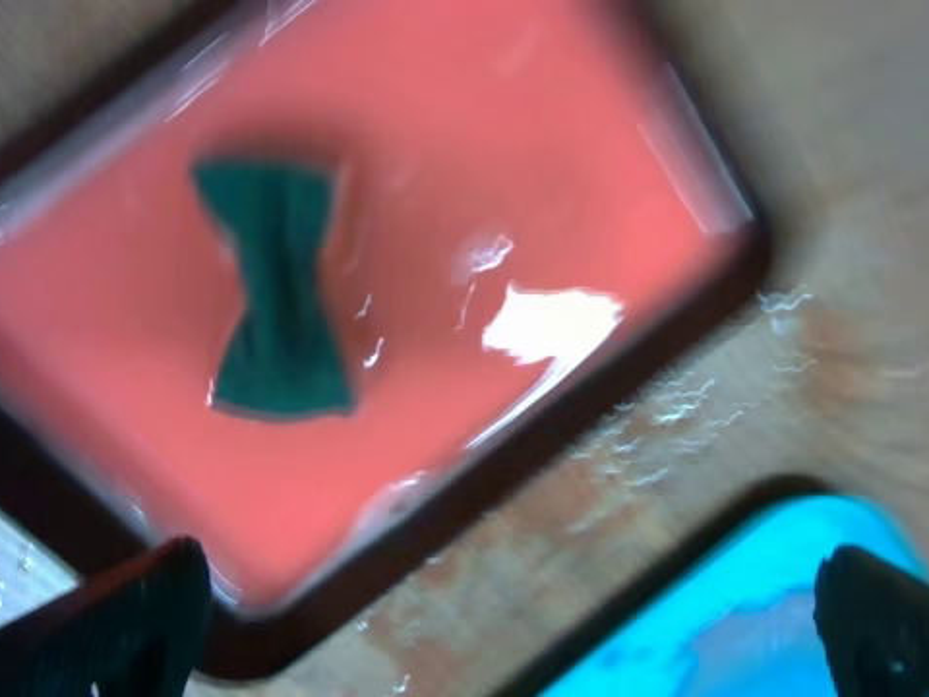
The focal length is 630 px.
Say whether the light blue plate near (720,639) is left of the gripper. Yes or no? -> No.
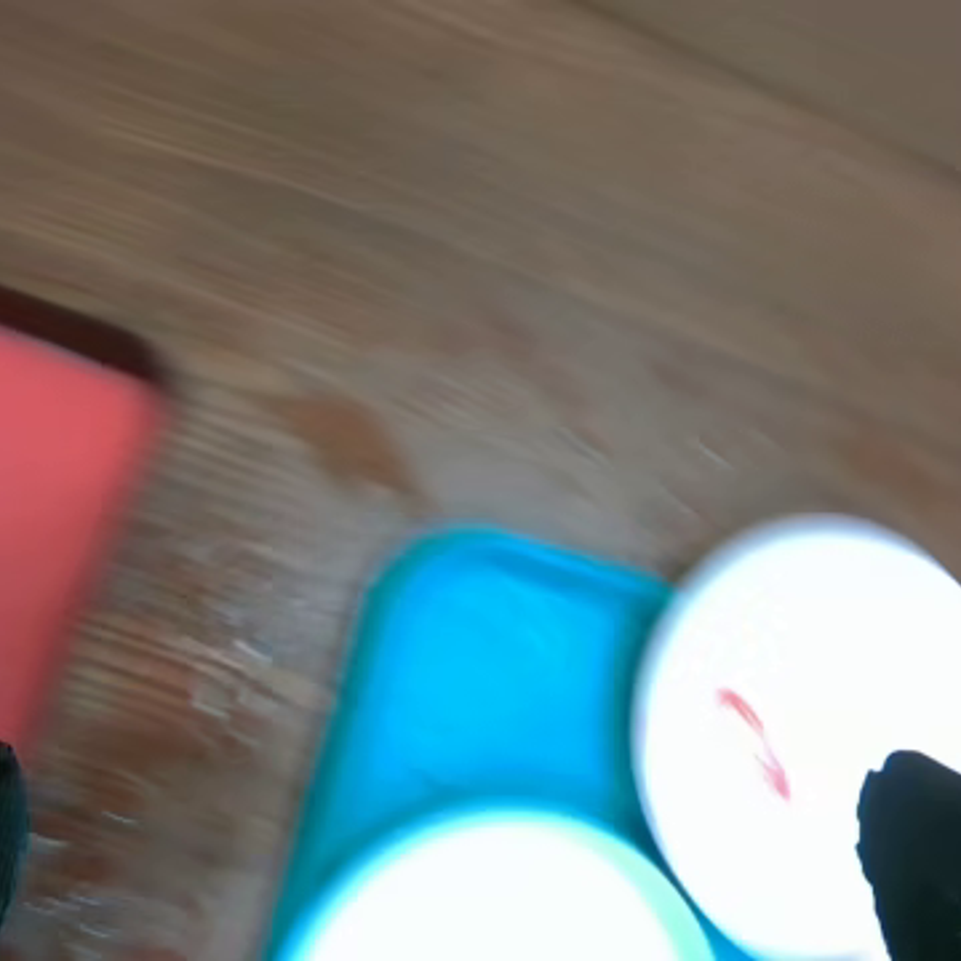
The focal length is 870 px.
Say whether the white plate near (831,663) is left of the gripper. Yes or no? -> No.
